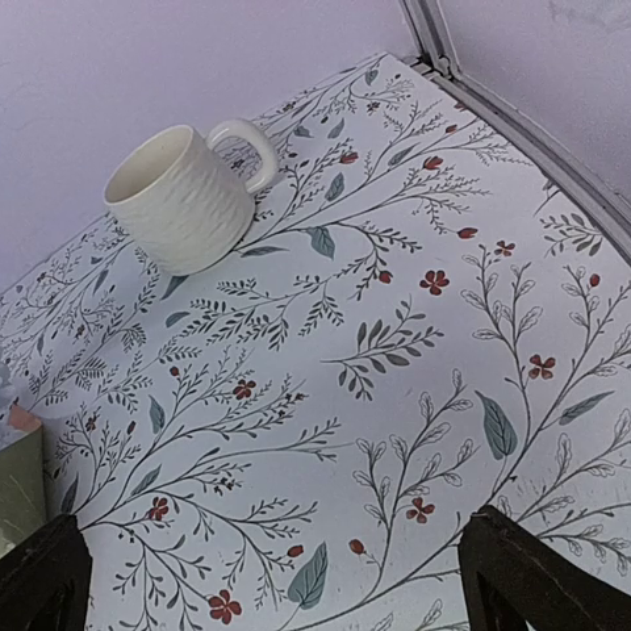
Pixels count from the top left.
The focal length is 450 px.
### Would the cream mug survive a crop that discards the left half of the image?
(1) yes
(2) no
2

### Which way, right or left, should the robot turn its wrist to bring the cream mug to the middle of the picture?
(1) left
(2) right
1

